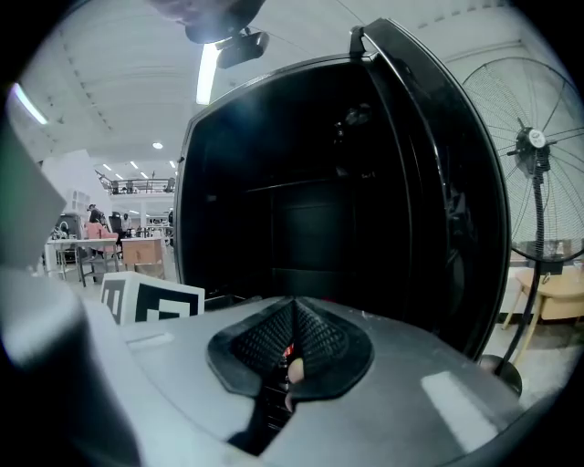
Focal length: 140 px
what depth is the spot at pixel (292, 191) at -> approximately 45.4 cm
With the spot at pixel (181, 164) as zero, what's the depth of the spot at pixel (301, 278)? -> approximately 25.0 cm
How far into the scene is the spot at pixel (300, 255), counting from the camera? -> approximately 44.9 cm
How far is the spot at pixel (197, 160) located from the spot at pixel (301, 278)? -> approximately 43.0 cm
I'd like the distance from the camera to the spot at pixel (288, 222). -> approximately 46.3 cm
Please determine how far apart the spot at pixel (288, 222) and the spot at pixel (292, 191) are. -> approximately 10.3 cm
